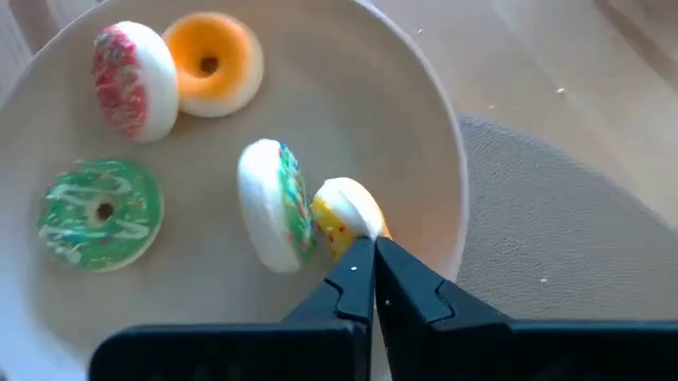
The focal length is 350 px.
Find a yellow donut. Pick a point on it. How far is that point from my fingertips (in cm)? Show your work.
Where the fingertips would meet: pixel (374, 250), depth ≈ 10.9 cm
Yellow donut: pixel (341, 216), depth ≈ 11.3 cm
Forward = object depth - fingertip depth = 11.3 - 10.9 = 0.4 cm
Right of the fingertips ≈ -1.0 cm
Down from the fingertips ≈ -1.1 cm
Straight-line distance = √(forward² + right² + down²) = √(0.4² + (-1.0)² + (-1.1)²) = 1.5 cm
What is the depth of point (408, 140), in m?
0.143
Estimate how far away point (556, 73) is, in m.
0.167
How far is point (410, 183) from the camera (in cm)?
13.9
